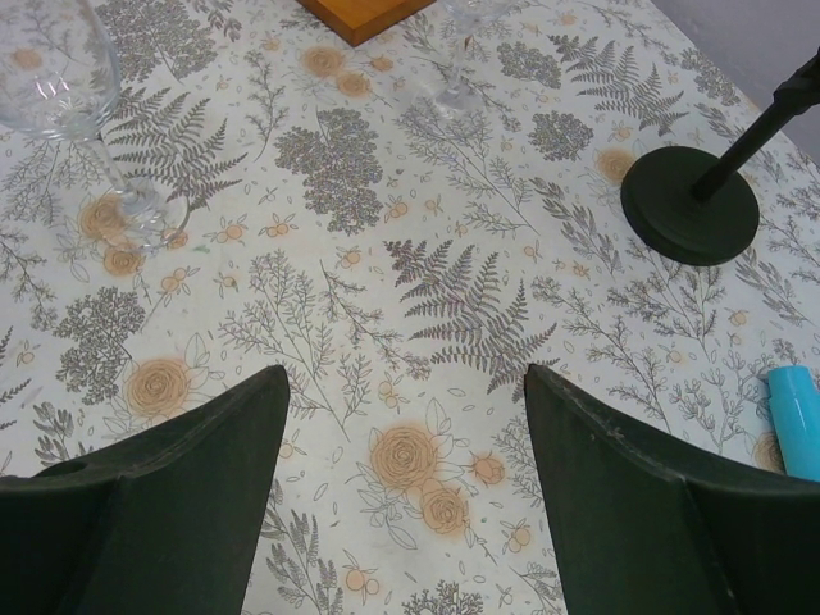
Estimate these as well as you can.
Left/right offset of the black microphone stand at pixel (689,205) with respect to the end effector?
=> That's 231 mm to the right.
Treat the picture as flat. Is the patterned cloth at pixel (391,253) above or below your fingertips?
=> In the picture, the patterned cloth at pixel (391,253) is above the fingertips.
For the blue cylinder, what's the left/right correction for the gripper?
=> Best guess: 267 mm to the right.
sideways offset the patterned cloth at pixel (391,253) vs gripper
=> 14 mm to the left or so.
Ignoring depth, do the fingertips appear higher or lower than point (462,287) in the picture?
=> In the picture, the fingertips appear lower than point (462,287).
